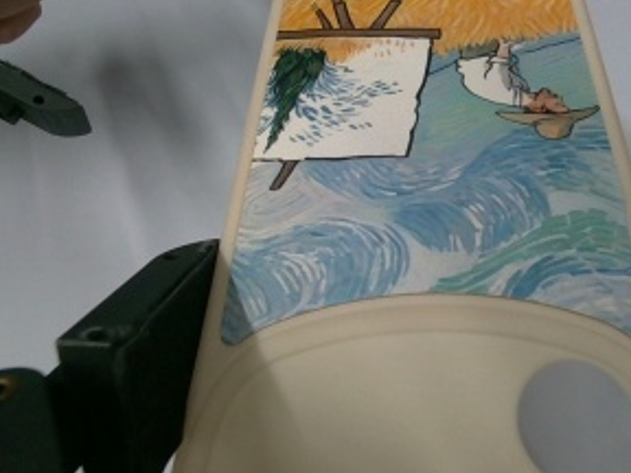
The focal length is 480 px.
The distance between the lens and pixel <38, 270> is 0.249 meters.
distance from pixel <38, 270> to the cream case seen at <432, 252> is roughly 0.232 meters
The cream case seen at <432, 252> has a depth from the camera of 0.075 meters.
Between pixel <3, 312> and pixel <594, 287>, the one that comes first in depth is pixel <594, 287>.
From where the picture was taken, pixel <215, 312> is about 0.079 meters away.
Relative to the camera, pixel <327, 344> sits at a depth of 0.071 meters.
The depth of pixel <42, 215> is 0.266 meters.
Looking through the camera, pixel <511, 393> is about 0.063 meters away.
